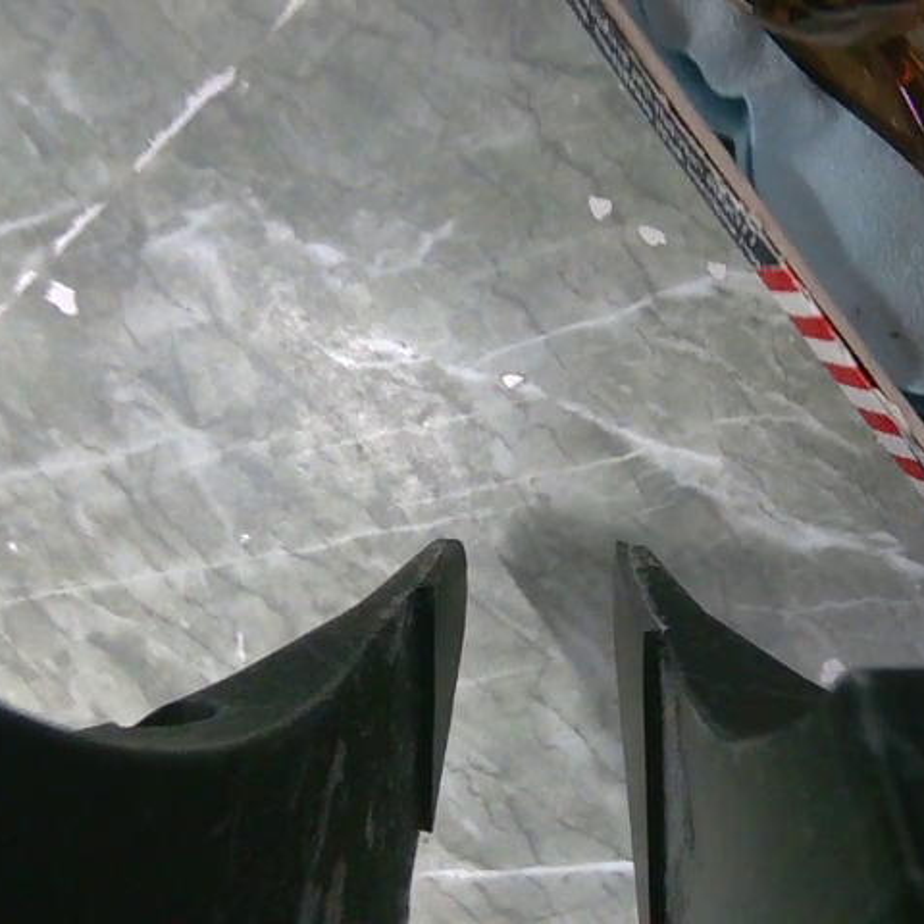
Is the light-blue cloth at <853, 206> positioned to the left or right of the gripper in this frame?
Right
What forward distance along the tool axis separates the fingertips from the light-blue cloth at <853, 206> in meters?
0.011 m
